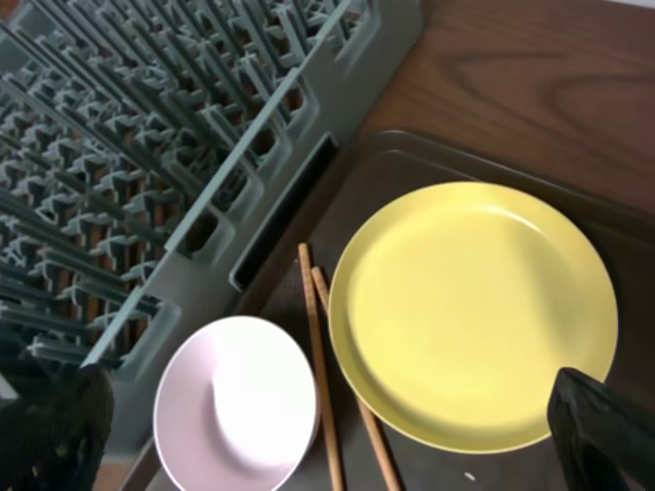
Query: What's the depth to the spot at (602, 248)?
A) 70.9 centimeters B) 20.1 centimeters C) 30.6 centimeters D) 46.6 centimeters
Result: C
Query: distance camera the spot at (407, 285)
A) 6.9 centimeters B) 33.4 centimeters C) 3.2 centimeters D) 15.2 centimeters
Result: B
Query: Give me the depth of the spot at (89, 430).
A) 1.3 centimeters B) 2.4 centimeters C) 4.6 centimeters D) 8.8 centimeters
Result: D
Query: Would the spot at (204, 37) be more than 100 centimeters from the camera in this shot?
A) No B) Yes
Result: A
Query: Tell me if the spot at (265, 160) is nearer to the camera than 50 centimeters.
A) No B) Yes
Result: B
